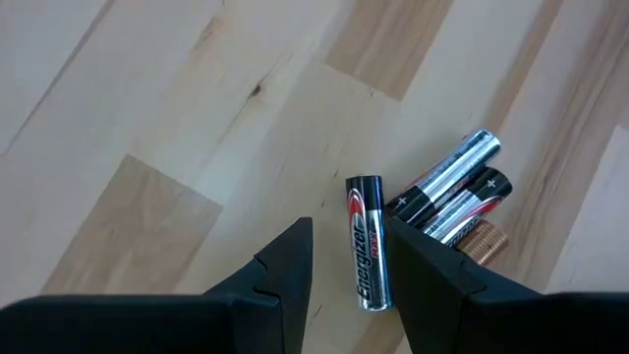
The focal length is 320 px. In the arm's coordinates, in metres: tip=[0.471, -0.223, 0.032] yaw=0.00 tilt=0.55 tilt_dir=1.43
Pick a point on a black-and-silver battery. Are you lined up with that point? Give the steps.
Black-and-silver battery: pixel (367, 241)
Spot straight below the gripper: (338, 237)
Error right in the image ≈ 0.008 m
Error up in the image ≈ -0.002 m
Image right, in the arm's axes = (cos(yaw), sin(yaw)) = (cos(0.00), sin(0.00)) = (1.000, 0.000)
Image up, in the arm's axes = (-sin(yaw), cos(yaw)) = (0.000, 1.000)
Move = error right × image right + error up × image up = 0.008 × (1.000, 0.000) + (-0.002) × (0.000, 1.000) = (0.008, -0.002) m
New position = tip + move = (0.471, -0.223) + (0.008, -0.002) = (0.479, -0.225) m
Distance to move = √(0.008² + (-0.002)²) = 0.008 m
Lined up (within 0.02 m)? 0.008 < 0.02, so yes
